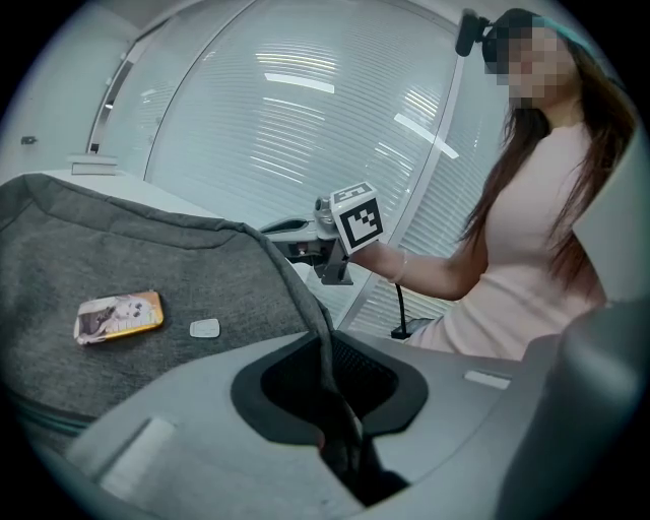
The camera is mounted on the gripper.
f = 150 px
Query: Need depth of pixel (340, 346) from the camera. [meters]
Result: Its depth is about 0.089m.
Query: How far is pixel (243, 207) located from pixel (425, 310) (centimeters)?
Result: They're about 76.5cm apart.
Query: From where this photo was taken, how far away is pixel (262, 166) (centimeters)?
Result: I'd say 41.6cm.
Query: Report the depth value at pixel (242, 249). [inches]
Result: Close to 6.1in.
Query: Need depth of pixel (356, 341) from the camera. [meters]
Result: It's about 0.087m away.
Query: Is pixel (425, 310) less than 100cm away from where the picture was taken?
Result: yes
